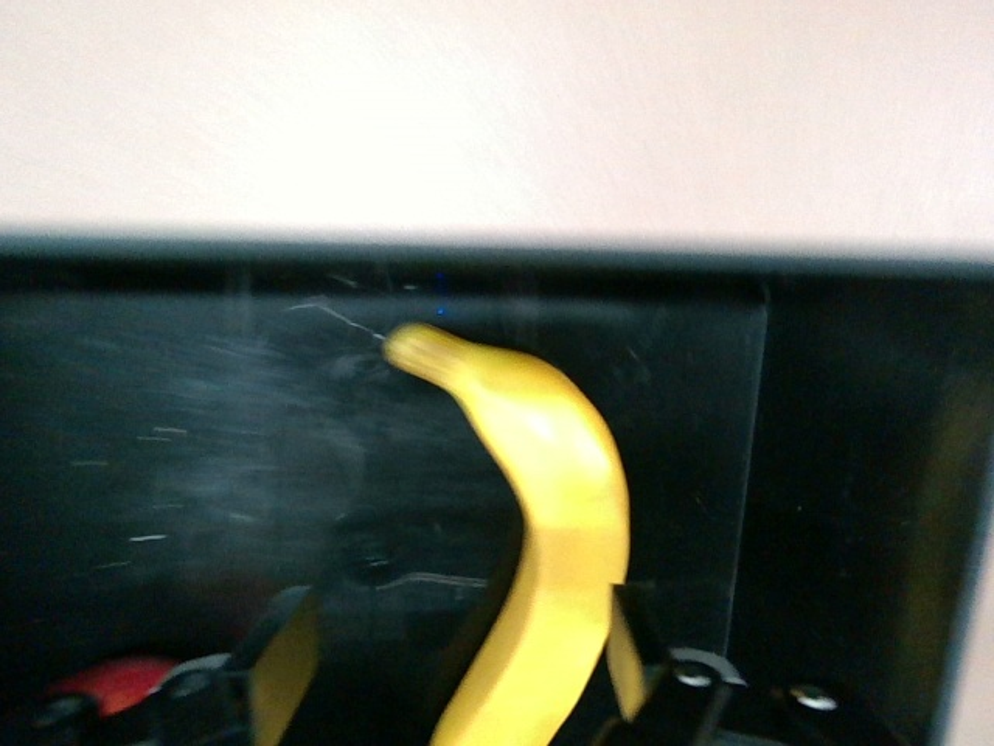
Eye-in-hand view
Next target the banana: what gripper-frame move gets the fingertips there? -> 2.3 centimetres right; 4.3 centimetres up; 3.8 centimetres forward
